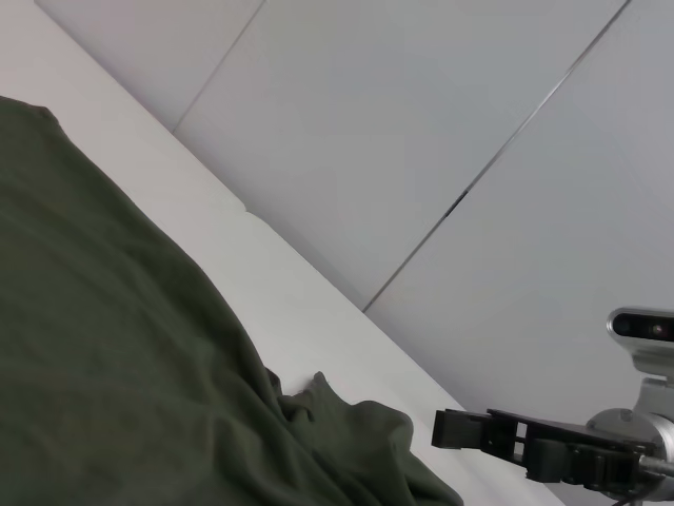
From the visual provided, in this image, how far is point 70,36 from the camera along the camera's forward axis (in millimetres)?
1005

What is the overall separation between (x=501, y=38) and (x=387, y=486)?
0.604m

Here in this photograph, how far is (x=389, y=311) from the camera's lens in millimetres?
865

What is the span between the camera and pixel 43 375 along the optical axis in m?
0.308

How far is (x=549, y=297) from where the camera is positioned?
2.623 feet

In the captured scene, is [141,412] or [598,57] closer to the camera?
[141,412]

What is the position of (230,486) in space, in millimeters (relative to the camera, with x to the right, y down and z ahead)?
(-53, 122, 344)

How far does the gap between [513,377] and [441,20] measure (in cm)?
46.7

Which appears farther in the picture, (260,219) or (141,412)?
(260,219)

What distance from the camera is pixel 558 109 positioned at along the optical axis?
79.1 centimetres

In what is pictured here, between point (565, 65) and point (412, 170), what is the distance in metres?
0.221

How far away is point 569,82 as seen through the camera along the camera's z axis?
0.786 meters

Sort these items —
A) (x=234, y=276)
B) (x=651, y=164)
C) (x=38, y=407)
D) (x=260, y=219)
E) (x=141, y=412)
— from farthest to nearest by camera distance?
1. (x=260, y=219)
2. (x=651, y=164)
3. (x=234, y=276)
4. (x=141, y=412)
5. (x=38, y=407)

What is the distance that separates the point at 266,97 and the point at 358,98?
0.136 meters

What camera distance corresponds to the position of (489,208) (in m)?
0.820

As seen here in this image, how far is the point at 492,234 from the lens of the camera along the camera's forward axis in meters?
0.819

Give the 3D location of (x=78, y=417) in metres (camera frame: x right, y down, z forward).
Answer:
(-0.117, 0.075, 0.302)

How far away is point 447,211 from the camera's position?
32.97 inches

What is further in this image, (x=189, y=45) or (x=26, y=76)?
(x=189, y=45)

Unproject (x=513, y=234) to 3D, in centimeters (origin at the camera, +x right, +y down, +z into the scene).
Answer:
(23.0, -2.9, 81.1)

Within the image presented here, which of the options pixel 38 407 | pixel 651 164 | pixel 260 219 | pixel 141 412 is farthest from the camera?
pixel 260 219

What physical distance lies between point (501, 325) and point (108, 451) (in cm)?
61.1

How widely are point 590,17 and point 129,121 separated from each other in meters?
0.584
